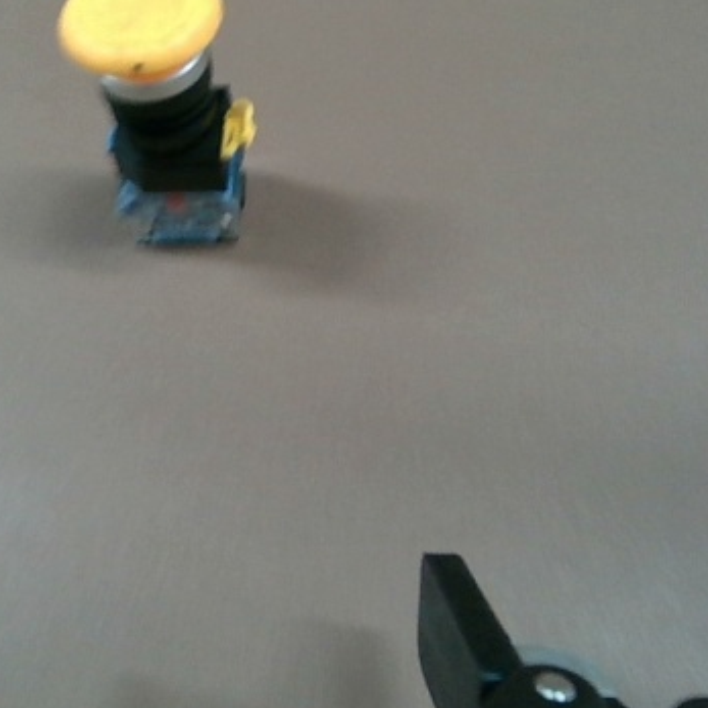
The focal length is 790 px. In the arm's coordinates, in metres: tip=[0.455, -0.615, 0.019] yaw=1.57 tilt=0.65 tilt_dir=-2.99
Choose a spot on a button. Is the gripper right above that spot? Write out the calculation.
Button: pixel (158, 107)
Going straight down, the gripper lands at: (208, 618)
Gap right in the image ~ -0.003 m
Gap up in the image ~ 0.106 m
Image right, in the arm's axes = (cos(yaw), sin(yaw)) = (cos(1.57), sin(1.57)) = (0.001, 1.000)
Image up, in the arm's axes = (-sin(yaw), cos(yaw)) = (-1.000, 0.001)
Move = gap right * image right + gap up * image up = -0.003 * (0.001, 1.000) + 0.106 * (-1.000, 0.001) = (-0.106, -0.003) m
Goal = tip + move = (0.455, -0.615) + (-0.106, -0.003) = (0.349, -0.618) m
Length of the move = sqrt((-0.106)**2 + (-0.003)**2) = 0.106 m
Lined up (within 0.02 m)? 0.106 >= 0.02, so no
